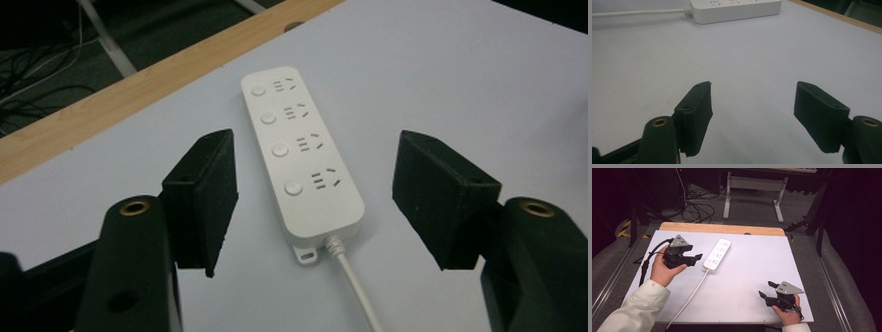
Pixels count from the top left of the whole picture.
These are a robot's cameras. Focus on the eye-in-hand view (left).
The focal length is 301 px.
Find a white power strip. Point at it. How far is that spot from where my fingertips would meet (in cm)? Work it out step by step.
Where the fingertips would meet: pixel (321, 183), depth ~ 11.2 cm
White power strip: pixel (301, 159), depth ~ 27.4 cm
Forward = object depth - fingertip depth = 27.4 - 11.2 = 16.2 cm
Right of the fingertips ~ -0.3 cm
Down from the fingertips ~ -1.2 cm
Total distance = sqrt(forward**2 + right**2 + down**2) = sqrt(16.2**2 + (-0.3)**2 + (-1.2)**2) = 16.2 cm
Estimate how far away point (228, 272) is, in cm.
25.0
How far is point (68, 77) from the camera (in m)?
1.49
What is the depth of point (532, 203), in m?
0.07
